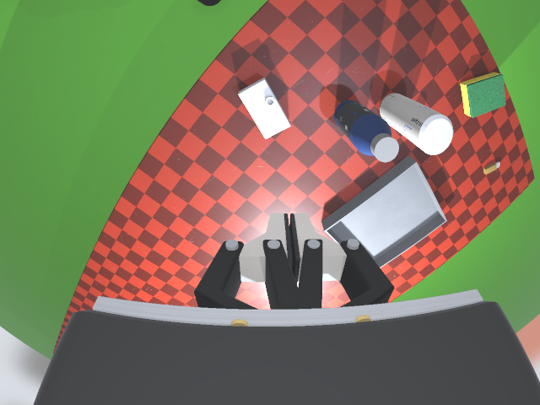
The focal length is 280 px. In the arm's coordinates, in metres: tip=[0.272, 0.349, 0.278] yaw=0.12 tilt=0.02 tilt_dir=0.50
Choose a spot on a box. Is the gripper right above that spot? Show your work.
Box: at (263, 112)
Going straight down, the gripper lands at: (270, 100)
Offset right in the picture ≈ -0.009 m
Offset up in the picture ≈ -0.017 m
Picture right, in the arm's axes = (cos(yaw), sin(yaw)) = (cos(0.12), sin(0.12)) = (0.993, 0.120)
Picture up, in the arm's axes = (-sin(yaw), cos(yaw)) = (-0.120, 0.993)
Move = offset right × picture right + offset up × picture up = -0.009 × (0.993, 0.120) + (-0.017) × (-0.120, 0.993) = (-0.007, -0.018) m
New position = tip + move = (0.272, 0.349) + (-0.007, -0.018) = (0.265, 0.331) m
Length of the move = √((-0.007)² + (-0.018)²) = 0.019 m
Lined up (within 0.02 m)? 0.019 < 0.02, so yes
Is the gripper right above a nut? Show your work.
Nut: at (269, 98)
Going straight down, the gripper lands at: (270, 100)
Offset right in the picture ≈ -0.001 m
Offset up in the picture ≈ 0.005 m
Picture right, in the arm's axes = (cos(yaw), sin(yaw)) = (cos(0.12), sin(0.12)) = (0.993, 0.120)
Picture up, in the arm's axes = (-sin(yaw), cos(yaw)) = (-0.120, 0.993)
Move = offset right × picture right + offset up × picture up = -0.001 × (0.993, 0.120) + 0.005 × (-0.120, 0.993) = (-0.002, 0.005) m
New position = tip + move = (0.272, 0.349) + (-0.002, 0.005) = (0.270, 0.354) m
Length of the move = √((-0.002)² + 0.005²) = 0.005 m
Lined up (within 0.02 m)? 0.005 < 0.02, so yes
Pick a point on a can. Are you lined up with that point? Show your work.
Can: at (418, 123)
Going straight down, the gripper lands at: (270, 100)
Offset right in the picture ≈ 0.174 m
Offset up in the picture ≈ 0.002 m
Picture right, in the arm's axes = (cos(yaw), sin(yaw)) = (cos(0.12), sin(0.12)) = (0.993, 0.120)
Picture up, in the arm's axes = (-sin(yaw), cos(yaw)) = (-0.120, 0.993)
Move = offset right × picture right + offset up × picture up = 0.174 × (0.993, 0.120) + 0.002 × (-0.120, 0.993) = (0.173, 0.023) m
New position = tip + move = (0.272, 0.349) + (0.173, 0.023) = (0.445, 0.372) m
Length of the move = √(0.173² + 0.023²) = 0.175 m
Lined up (within 0.02 m)? 0.175 ≥ 0.02, so no
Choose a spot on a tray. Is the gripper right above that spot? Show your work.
Tray: at (389, 213)
Going straight down, the gripper lands at: (270, 100)
Offset right in the picture ≈ 0.234 m
Offset up in the picture ≈ -0.208 m
Picture right, in the arm's axes = (cos(yaw), sin(yaw)) = (cos(0.12), sin(0.12)) = (0.993, 0.120)
Picture up, in the arm's axes = (-sin(yaw), cos(yaw)) = (-0.120, 0.993)
Move = offset right × picture right + offset up × picture up = 0.234 × (0.993, 0.120) + (-0.208) × (-0.120, 0.993) = (0.257, -0.178) m
New position = tip + move = (0.272, 0.349) + (0.257, -0.178) = (0.529, 0.171) m
Length of the move = √(0.257² + (-0.178)²) = 0.313 m
Lined up (within 0.02 m)? 0.313 ≥ 0.02, so no
